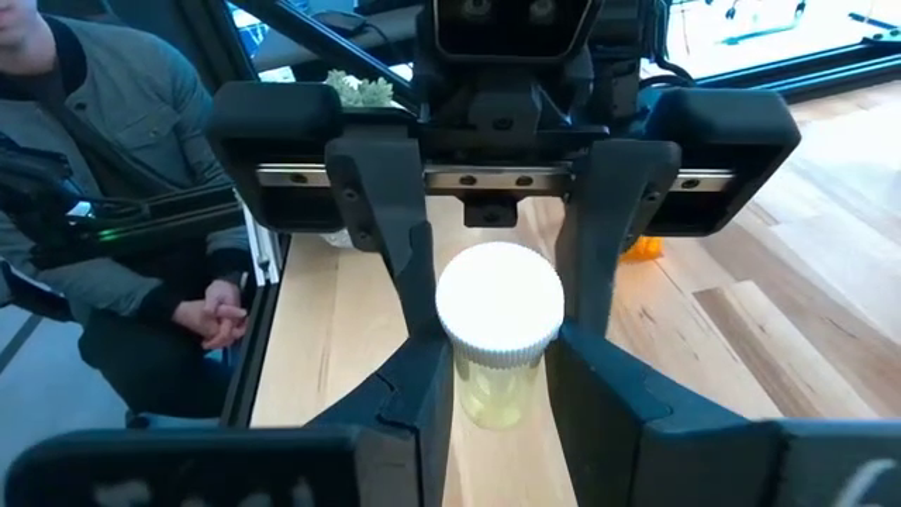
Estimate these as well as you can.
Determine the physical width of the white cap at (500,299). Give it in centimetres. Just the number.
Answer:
2.5
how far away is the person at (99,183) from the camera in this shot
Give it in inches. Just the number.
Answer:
31.2
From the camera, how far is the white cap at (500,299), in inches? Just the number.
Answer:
3.6
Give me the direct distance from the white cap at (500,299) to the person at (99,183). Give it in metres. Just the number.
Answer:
0.960
